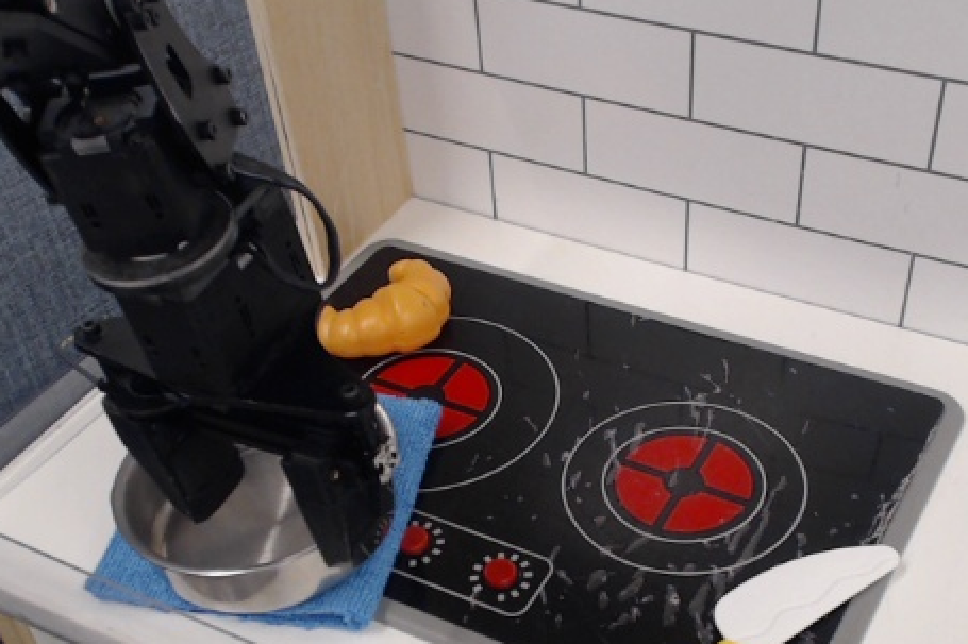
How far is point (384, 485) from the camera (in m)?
0.39
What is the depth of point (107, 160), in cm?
30.4
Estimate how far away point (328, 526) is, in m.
0.37
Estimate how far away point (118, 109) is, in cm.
30.7
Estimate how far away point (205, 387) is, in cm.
35.4
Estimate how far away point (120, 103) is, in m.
0.31
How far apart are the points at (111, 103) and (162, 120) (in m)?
0.01
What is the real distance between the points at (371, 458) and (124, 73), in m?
0.12
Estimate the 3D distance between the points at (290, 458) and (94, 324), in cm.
8.0
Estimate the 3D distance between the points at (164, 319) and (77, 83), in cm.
6.1
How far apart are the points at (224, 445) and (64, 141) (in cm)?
13.4
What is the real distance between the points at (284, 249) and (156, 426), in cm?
7.0
